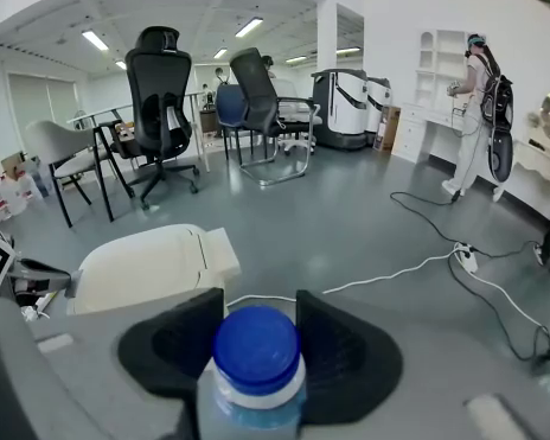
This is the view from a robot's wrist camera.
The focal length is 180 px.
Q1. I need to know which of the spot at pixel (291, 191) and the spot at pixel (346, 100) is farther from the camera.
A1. The spot at pixel (346, 100).

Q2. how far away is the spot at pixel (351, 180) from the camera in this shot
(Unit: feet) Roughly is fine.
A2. 5 feet.

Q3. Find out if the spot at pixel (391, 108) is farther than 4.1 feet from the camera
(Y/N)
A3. Y.

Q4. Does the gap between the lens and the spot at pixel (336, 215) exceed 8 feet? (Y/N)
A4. N.

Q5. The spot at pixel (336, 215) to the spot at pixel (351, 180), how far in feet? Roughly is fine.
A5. 2 feet.

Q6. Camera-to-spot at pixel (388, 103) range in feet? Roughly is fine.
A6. 8 feet.

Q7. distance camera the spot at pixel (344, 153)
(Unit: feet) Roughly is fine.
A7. 7 feet.

